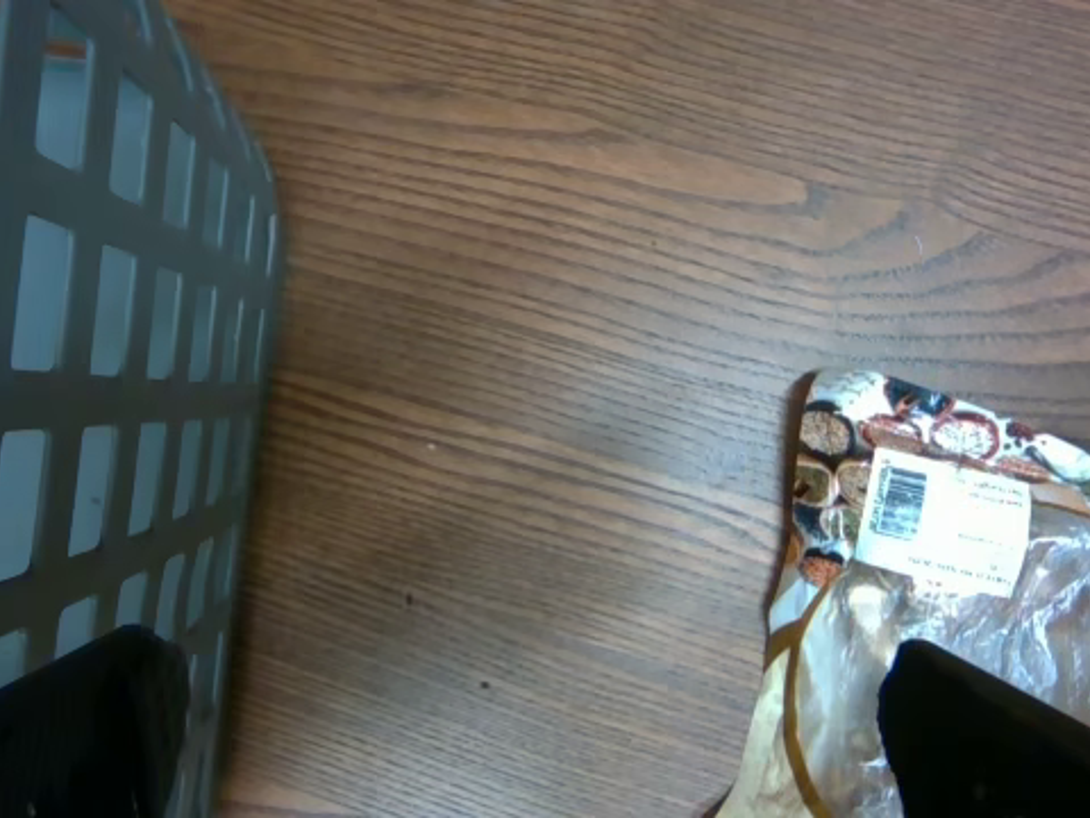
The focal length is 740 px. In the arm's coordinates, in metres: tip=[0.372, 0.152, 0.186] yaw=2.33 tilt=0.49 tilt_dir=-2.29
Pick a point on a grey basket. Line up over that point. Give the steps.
Grey basket: pixel (39, 382)
Spot straight below the gripper: (548, 512)
Offset right in the image ≈ -0.091 m
Offset up in the image ≈ 0.039 m
Image right, in the arm's axes = (cos(yaw), sin(yaw)) = (cos(2.33), sin(2.33)) = (-0.688, 0.725)
Image up, in the arm's axes = (-sin(yaw), cos(yaw)) = (-0.725, -0.688)
Move = offset right × image right + offset up × image up = -0.091 × (-0.688, 0.725) + 0.039 × (-0.725, -0.688) = (0.034, -0.093) m
Goal = tip + move = (0.372, 0.152) + (0.034, -0.093) = (0.406, 0.059) m
Distance to move = √(0.034² + (-0.093)²) = 0.099 m
Already lined up (within 0.02 m)? 0.099 ≥ 0.02, so no
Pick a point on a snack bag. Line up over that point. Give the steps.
Snack bag: pixel (1009, 546)
Spot straight below the gripper: (548, 512)
Offset right in the image ≈ 0.153 m
Offset up in the image ≈ -0.006 m
Image right, in the arm's axes = (cos(yaw), sin(yaw)) = (cos(2.33), sin(2.33)) = (-0.688, 0.725)
Image up, in the arm's axes = (-sin(yaw), cos(yaw)) = (-0.725, -0.688)
Move = offset right × image right + offset up × image up = 0.153 × (-0.688, 0.725) + (-0.006) × (-0.725, -0.688) = (-0.101, 0.115) m
Goal = tip + move = (0.372, 0.152) + (-0.101, 0.115) = (0.271, 0.267) m
Distance to move = √((-0.101)² + 0.115²) = 0.153 m
Already lined up (within 0.02 m)? 0.153 ≥ 0.02, so no
